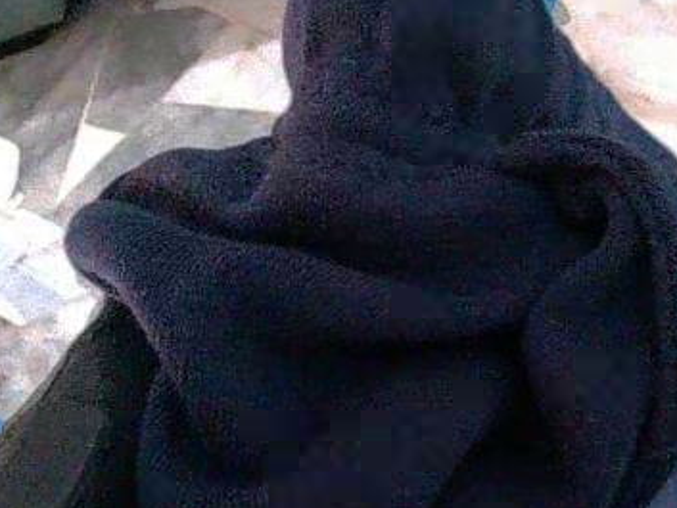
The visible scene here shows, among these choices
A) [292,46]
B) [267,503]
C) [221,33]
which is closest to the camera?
[267,503]

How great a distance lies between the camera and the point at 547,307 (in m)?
0.07

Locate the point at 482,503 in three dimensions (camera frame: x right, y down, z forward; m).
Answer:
(0.012, 0.021, 0.065)

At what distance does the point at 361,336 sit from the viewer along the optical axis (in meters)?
0.07

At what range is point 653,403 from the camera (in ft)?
0.21

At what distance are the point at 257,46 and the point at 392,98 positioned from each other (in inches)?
42.55

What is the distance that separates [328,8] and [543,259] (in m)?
0.03

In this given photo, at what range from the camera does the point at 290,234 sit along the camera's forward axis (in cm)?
7.4

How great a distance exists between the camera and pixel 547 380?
0.210ft

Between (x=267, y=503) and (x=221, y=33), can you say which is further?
(x=221, y=33)

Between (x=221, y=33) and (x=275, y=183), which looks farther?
(x=221, y=33)

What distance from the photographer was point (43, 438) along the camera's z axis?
62 millimetres

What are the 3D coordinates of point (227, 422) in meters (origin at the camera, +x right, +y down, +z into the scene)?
(-0.009, 0.014, 0.064)

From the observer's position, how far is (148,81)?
3.890 ft

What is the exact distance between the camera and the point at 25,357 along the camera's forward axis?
106.2 centimetres

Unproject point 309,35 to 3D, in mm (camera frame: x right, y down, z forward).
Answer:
(-3, -23, 81)

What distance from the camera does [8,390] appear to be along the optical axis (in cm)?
105.0

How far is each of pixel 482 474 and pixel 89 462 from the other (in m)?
0.03

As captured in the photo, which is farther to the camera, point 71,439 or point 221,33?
point 221,33

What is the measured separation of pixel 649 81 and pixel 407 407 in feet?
2.90

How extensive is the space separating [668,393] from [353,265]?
0.03m

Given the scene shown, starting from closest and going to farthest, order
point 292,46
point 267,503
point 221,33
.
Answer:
point 267,503 < point 292,46 < point 221,33

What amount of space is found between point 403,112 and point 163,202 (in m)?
0.03
